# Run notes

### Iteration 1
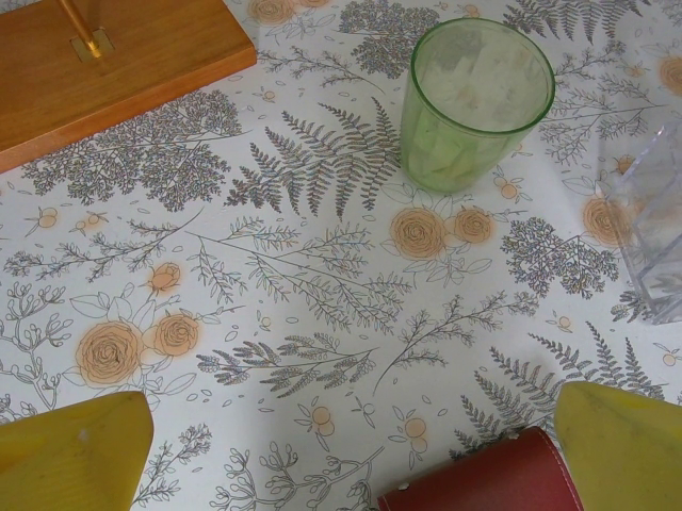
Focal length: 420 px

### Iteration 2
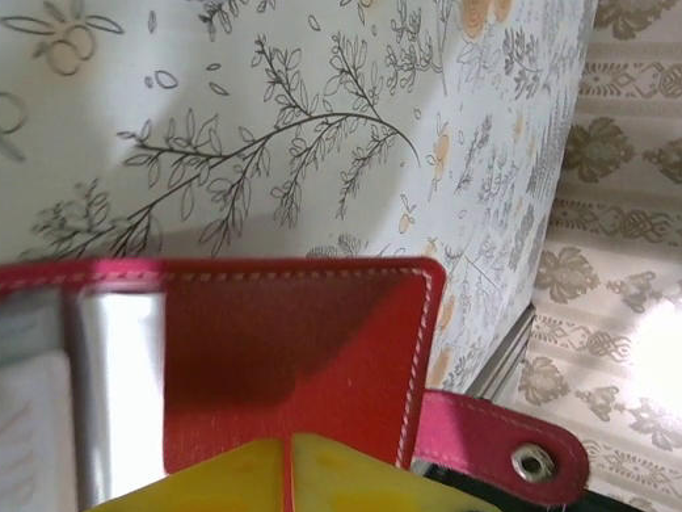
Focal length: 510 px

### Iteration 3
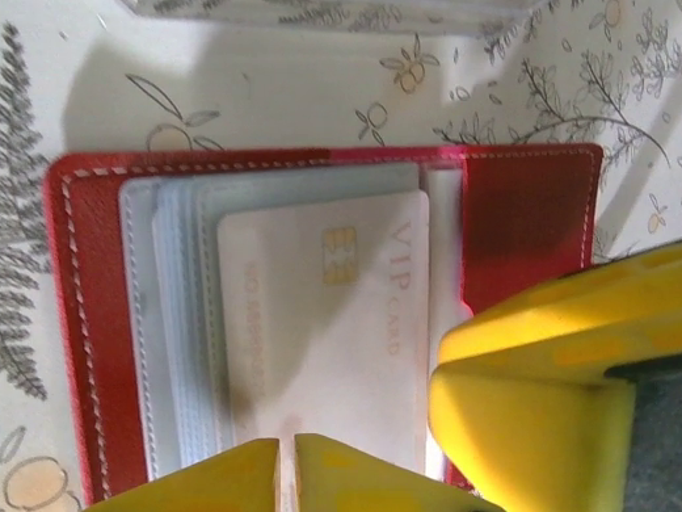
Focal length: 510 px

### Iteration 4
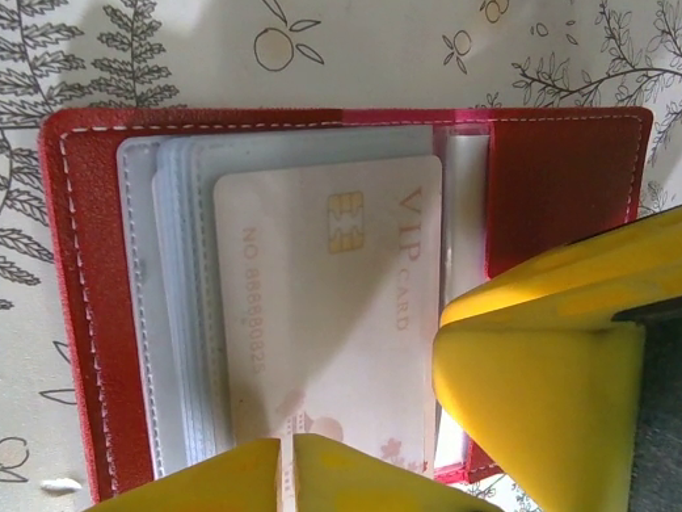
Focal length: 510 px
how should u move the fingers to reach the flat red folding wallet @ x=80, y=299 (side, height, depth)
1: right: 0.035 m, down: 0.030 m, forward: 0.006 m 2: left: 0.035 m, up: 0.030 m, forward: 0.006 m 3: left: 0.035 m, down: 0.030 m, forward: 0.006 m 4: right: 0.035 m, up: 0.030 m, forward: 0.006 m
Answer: 2
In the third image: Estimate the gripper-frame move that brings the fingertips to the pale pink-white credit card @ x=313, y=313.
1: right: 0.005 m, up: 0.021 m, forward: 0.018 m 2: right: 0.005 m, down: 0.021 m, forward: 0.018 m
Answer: 1
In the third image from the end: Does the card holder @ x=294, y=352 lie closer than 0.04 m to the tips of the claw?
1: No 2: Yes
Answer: 2
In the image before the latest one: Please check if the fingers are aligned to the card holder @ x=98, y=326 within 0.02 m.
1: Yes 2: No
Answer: 2
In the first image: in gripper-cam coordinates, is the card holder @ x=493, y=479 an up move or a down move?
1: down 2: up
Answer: 1
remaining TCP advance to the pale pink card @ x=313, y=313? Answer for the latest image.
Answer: 0.014 m
